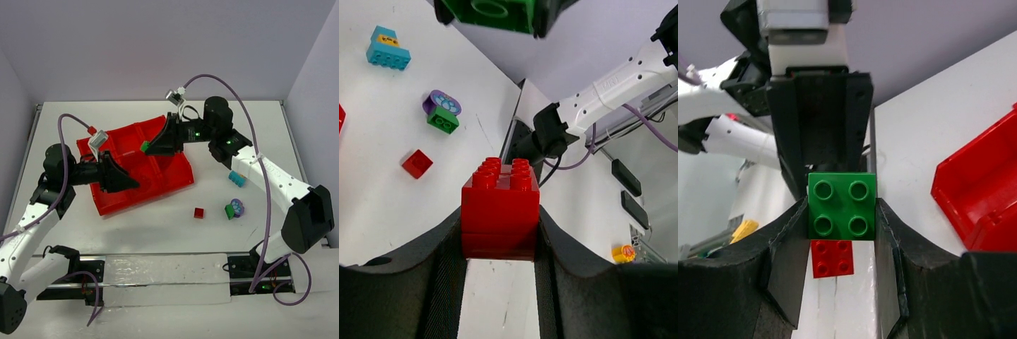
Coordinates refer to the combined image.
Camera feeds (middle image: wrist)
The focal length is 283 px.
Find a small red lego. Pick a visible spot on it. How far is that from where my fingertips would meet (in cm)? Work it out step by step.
Where the fingertips would meet: pixel (501, 208), depth ≈ 14.9 cm
Small red lego: pixel (418, 162), depth ≈ 42.9 cm
Forward = object depth - fingertip depth = 42.9 - 14.9 = 28.0 cm
Right of the fingertips ≈ -13.8 cm
Down from the fingertips ≈ -3.6 cm
Total distance = √(forward² + right² + down²) = √(28.0² + (-13.8)² + (-3.6)²) = 31.4 cm
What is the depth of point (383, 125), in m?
0.44
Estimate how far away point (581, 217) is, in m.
0.72
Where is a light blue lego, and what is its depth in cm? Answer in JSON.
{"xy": [386, 50], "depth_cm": 46.6}
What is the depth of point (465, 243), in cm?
11.8
